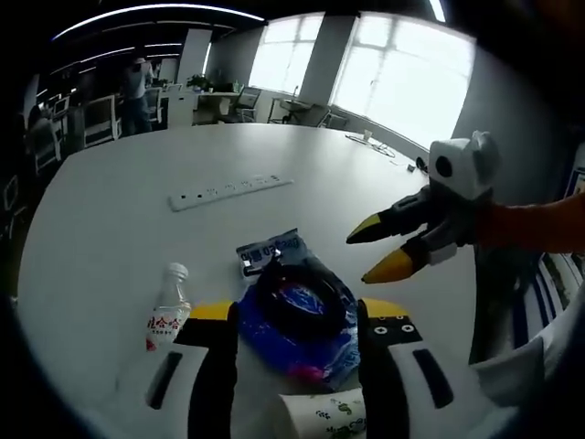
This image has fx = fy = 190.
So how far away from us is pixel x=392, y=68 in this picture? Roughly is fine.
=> Maybe 1.7 metres.
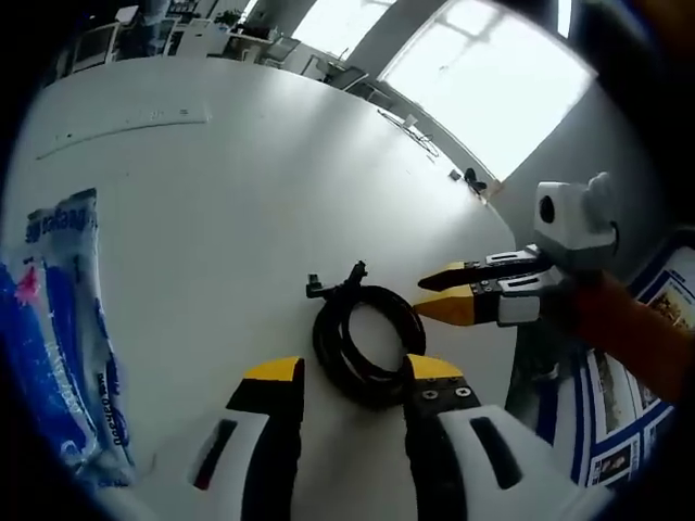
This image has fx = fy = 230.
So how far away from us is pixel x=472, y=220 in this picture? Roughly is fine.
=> Maybe 0.7 metres.
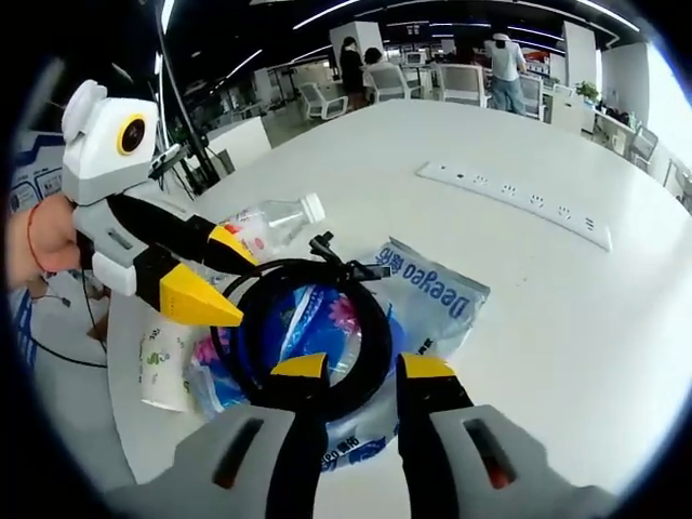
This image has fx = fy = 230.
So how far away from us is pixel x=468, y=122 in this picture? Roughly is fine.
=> Maybe 0.5 metres.
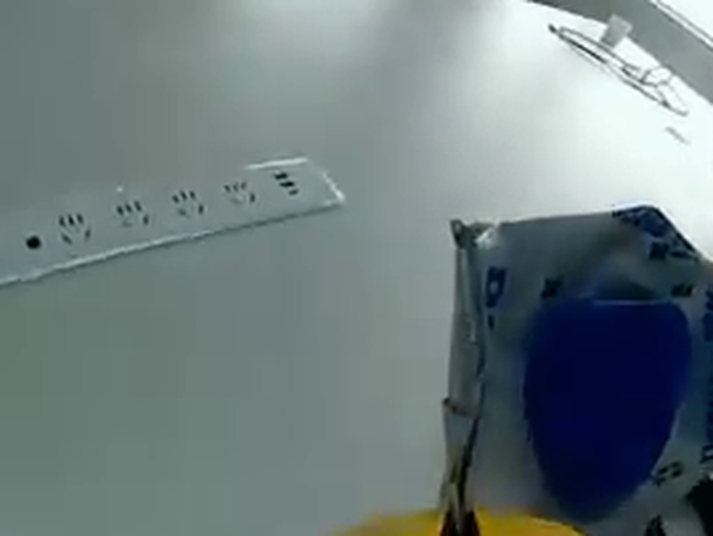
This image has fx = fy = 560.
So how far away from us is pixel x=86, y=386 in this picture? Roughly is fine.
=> Maybe 0.3 metres.
